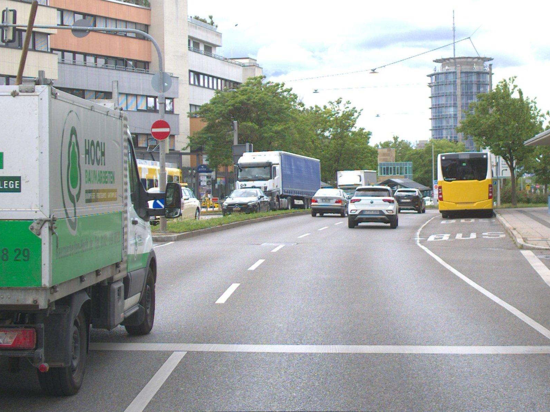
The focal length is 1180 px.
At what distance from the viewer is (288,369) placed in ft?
32.0

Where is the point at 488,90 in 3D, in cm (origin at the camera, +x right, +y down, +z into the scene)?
(1326, -709, 7293)

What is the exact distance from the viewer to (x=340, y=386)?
9.04m

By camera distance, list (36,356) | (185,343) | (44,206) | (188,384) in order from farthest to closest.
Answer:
(185,343), (188,384), (36,356), (44,206)

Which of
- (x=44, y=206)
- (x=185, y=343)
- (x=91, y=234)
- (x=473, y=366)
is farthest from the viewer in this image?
(x=185, y=343)

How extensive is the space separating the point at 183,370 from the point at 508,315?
5320 millimetres

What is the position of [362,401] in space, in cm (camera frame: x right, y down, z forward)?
(63, 140, 847)

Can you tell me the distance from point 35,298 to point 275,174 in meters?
69.1

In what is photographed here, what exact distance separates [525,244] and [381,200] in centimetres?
1373

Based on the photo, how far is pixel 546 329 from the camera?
12364mm

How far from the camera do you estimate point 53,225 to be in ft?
22.8

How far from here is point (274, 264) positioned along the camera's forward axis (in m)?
21.8

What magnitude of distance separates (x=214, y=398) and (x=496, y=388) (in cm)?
214

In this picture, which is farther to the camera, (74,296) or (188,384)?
(188,384)

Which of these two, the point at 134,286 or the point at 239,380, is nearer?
the point at 239,380

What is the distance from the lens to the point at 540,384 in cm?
894

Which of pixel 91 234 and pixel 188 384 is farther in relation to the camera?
pixel 188 384

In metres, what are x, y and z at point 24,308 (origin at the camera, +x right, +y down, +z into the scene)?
(-1.35, 0.55, 6.36)

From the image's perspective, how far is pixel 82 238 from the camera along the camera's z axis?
7787 mm

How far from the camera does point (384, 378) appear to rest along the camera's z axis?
9.45 m

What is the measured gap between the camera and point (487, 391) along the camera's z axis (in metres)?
8.81

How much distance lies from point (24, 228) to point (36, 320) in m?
1.00

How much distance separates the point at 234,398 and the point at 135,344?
2.55 metres
